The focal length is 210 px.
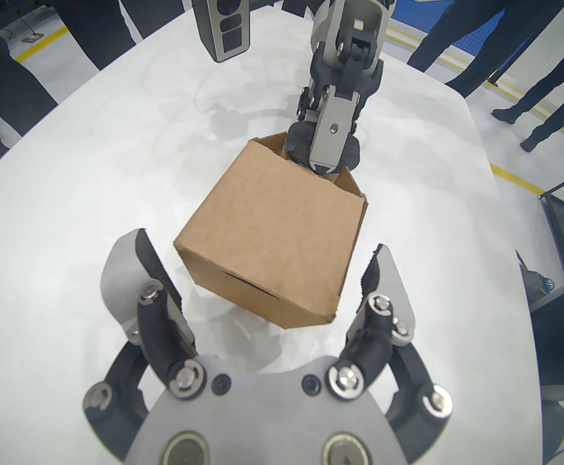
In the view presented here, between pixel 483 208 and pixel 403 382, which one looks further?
pixel 483 208

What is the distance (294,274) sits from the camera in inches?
3.88

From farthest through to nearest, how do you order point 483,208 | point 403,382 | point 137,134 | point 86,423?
point 483,208, point 137,134, point 86,423, point 403,382

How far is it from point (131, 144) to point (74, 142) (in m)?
0.054

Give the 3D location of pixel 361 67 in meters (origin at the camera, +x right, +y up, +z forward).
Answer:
(0.054, 0.099, 0.119)

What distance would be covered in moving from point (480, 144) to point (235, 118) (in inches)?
17.80

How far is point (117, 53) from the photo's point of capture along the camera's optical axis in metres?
0.526

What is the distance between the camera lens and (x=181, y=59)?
0.916 feet

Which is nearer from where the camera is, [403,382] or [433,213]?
[403,382]

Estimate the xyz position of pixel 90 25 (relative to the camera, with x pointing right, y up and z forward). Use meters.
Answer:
(-0.431, 0.508, 0.442)

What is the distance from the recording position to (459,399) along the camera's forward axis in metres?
0.163

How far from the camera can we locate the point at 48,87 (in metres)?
1.024

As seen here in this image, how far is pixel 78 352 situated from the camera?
0.126 m

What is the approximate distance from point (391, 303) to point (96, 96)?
1.109 feet

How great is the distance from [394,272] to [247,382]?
84 millimetres

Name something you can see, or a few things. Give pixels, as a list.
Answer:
- carton [273, 238]

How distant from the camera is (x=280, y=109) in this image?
0.274m

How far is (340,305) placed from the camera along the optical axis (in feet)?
0.584
